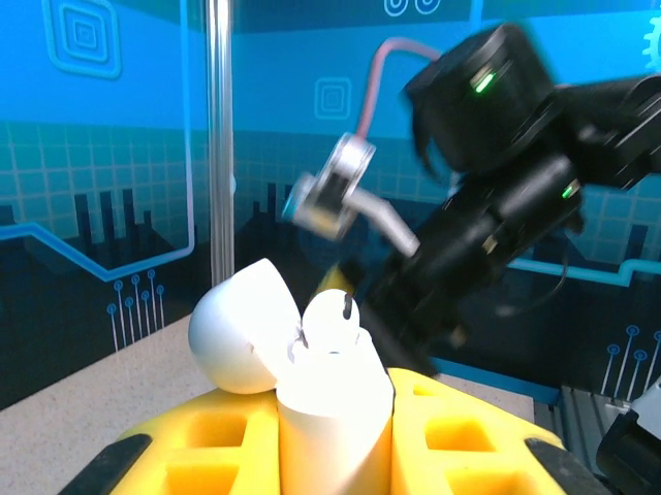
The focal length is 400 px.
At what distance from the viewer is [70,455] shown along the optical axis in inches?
19.62

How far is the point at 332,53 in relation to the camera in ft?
2.432

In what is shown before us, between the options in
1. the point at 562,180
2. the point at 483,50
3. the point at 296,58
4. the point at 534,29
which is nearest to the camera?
the point at 483,50

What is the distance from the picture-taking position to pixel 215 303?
72 mm

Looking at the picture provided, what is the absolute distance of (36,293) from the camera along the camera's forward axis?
59.2 centimetres

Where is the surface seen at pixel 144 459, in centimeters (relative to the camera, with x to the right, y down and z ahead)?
(-2.8, 3.3, 6.1)

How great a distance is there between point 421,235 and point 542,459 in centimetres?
18.9

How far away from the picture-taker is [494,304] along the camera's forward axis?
28.53 inches

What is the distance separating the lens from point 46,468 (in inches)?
18.82

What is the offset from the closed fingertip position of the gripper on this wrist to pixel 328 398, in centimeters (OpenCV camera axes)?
(-0.2, -0.9, -2.6)

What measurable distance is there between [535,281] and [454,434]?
0.700 m

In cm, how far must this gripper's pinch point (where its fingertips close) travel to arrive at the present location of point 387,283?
12.5

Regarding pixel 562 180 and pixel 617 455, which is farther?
pixel 617 455

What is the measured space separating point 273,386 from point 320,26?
31.26 inches

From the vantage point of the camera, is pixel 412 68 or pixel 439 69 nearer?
pixel 439 69

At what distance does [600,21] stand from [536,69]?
0.503 metres

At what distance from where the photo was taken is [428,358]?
0.721 feet

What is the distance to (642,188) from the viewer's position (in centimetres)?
59.7

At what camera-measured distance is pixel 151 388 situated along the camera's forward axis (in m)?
0.638

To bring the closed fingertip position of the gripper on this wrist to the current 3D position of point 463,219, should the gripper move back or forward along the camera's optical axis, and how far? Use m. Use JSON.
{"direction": "forward", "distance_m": 0.144}

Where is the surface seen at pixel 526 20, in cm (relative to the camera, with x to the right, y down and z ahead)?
(29.8, -34.6, 60.6)

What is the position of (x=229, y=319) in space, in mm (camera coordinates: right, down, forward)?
(-17, 13, 70)

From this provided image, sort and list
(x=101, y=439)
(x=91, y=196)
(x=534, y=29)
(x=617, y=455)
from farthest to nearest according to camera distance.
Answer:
(x=91, y=196) > (x=534, y=29) > (x=101, y=439) > (x=617, y=455)

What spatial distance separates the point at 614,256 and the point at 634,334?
0.441 ft

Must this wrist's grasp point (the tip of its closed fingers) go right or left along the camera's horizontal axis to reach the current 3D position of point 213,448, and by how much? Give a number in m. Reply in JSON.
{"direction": "left", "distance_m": 0.020}

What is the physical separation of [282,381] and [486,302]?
2.377 ft

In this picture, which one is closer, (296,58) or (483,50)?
(483,50)
